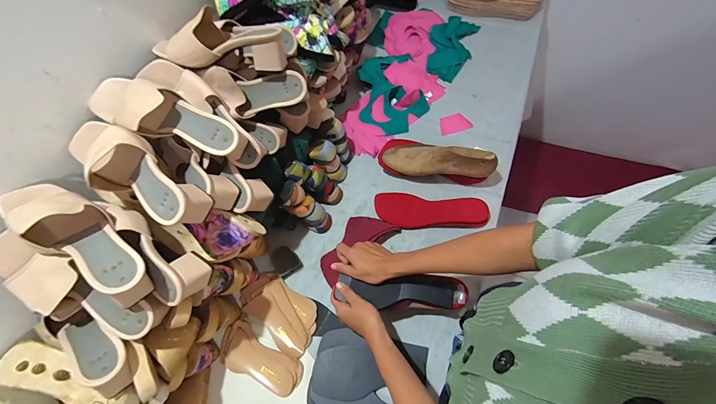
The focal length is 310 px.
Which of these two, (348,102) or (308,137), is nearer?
(308,137)

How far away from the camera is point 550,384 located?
22.2 centimetres

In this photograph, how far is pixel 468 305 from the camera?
0.612 m

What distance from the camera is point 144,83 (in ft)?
1.607

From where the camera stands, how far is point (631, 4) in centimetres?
97.5

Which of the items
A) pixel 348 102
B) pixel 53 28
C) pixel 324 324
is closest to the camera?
pixel 53 28

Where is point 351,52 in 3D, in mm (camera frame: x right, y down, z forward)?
(-17, -410, 849)

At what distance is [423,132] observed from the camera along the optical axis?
31.36 inches

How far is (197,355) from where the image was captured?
0.554 metres

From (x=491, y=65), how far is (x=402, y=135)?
1.092ft

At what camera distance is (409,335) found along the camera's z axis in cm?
61.0

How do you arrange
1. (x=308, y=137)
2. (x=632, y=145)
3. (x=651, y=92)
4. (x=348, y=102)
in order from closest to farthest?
1. (x=308, y=137)
2. (x=348, y=102)
3. (x=651, y=92)
4. (x=632, y=145)

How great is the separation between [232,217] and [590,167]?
167.6 cm

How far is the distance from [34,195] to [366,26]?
797mm

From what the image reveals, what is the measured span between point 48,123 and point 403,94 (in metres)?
0.687

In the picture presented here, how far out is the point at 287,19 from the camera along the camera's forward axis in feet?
2.248

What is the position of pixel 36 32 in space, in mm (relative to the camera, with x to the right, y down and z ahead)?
(-426, -224, 409)

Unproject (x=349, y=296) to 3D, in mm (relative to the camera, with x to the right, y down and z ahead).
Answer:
(-15, 168, 549)

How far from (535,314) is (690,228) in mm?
121

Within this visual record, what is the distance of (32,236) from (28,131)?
0.154 metres

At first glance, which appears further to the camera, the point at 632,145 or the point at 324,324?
the point at 632,145

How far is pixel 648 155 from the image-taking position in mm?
1359

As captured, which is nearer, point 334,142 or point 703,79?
point 334,142
